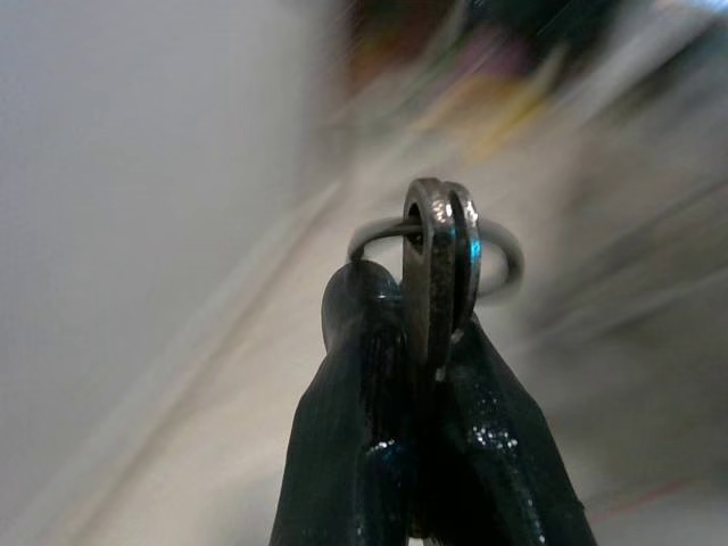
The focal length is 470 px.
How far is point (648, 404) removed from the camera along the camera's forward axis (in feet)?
2.592

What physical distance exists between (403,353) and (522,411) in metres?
0.018

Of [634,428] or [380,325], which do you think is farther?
[634,428]

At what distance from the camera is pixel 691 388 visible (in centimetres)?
79.5

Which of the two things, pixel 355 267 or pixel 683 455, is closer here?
pixel 355 267

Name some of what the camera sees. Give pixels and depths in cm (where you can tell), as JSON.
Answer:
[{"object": "keys", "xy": [445, 274], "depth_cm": 5.9}, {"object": "thin metal ring", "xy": [499, 253]}]

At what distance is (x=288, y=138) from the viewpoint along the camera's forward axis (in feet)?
2.837

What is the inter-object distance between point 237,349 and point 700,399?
2.760ft

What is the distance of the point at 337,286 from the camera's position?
0.095m

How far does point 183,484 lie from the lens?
76.4 cm

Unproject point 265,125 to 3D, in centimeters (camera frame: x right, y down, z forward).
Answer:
(-16.9, -25.9, 79.1)

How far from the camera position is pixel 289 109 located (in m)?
0.840

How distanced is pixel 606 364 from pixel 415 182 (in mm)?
896

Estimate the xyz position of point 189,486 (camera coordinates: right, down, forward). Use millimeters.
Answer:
(-288, 347, 762)

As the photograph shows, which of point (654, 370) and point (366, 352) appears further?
point (654, 370)

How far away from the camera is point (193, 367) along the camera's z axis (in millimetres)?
807

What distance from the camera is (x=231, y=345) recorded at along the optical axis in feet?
2.940

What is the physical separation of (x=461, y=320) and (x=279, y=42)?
0.822 metres
